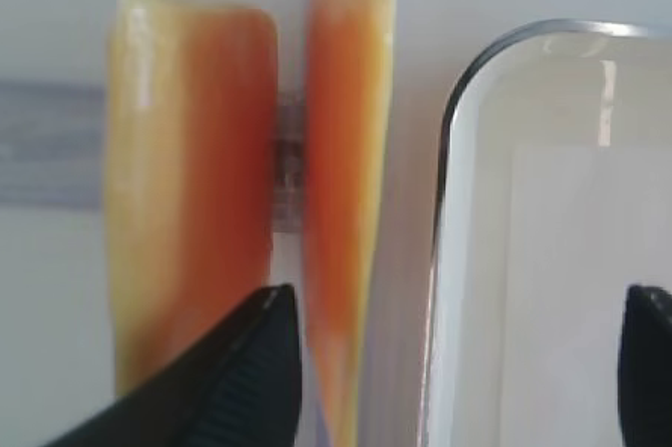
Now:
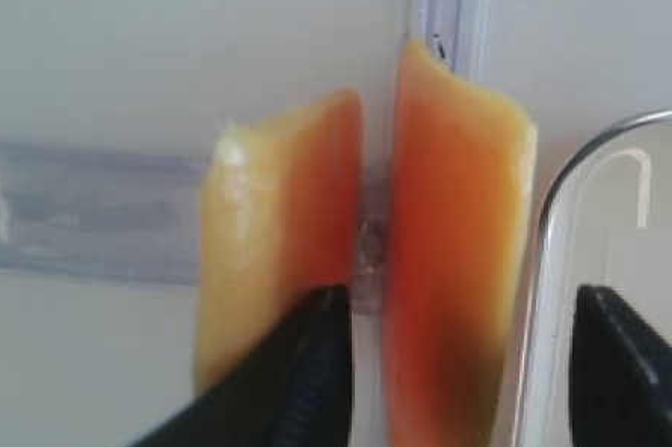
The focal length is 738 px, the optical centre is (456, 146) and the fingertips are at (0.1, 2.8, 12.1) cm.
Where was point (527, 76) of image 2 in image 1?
out of view
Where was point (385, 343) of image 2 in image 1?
[305, 259]
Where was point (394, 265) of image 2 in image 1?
[309, 180]
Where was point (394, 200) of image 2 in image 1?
[308, 119]
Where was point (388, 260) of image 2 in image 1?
[305, 178]
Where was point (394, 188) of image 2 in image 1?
[308, 108]
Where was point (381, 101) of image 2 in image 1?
[295, 29]
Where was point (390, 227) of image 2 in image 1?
[305, 146]
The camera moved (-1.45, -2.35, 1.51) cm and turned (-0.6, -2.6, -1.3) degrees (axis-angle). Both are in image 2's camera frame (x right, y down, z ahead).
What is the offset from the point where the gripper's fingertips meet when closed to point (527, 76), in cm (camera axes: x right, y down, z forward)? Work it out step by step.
In image 1: out of view, so can't triangulate
Estimated depth ≈ 18.3 cm
Right of the camera = (x − centre x) × depth / focal length = (527 − 456) × 18.3 / 738 = 1.8 cm
Down from the camera = (y − centre y) × depth / focal length = (76 − 146) × 18.3 / 738 = -1.7 cm
Offset = (right, down, depth) − fingertips = (1.8, -1.7, 18.3) − (0.1, 2.8, 12.1) = (1.7, -4.5, 6.2) cm
Would the fingertips close on that exact spot? no
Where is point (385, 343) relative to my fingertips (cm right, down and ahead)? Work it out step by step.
In image 1: (305, 259)
Lens distortion: small
Corrected for the turn = (305, 259) rotated by (0.6, 2.6, 1.3) degrees = (337, 247)
Parallax in y = 247 − 343 = -96 px
Pixels from centre = 247 − 146 = 101 px
Depth = (focal length × move down − pixels from centre × move ahead) / parallax = (738 × (-2.35) − 101 × 1.51) / (-96) = (-1734.3 − 152.51) / (-96) = -1886.81 / (-96) = 19.7 cm
Right of the camera = (x − centre x) × depth / focal length = (385 − 456) × 19.7 / 738 = -1.9 cm
Down from the camera = (y − centre y) × depth / focal length = (343 − 146) × 19.7 / 738 = 5.3 cm
Offset = (right, down, depth) − fingertips = (-1.9, 5.3, 19.7) − (0.1, 2.8, 12.1) = (-2.0, 2.5, 7.6) cm
Would the fingertips close on that exact spot? no
